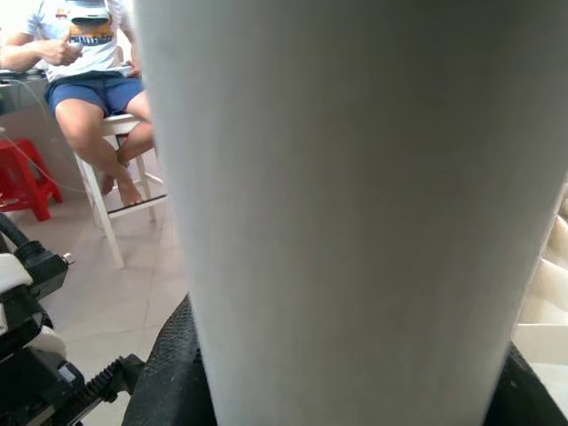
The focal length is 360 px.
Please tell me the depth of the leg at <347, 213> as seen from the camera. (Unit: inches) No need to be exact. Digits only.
2

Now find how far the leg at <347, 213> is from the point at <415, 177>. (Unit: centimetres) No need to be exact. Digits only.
1

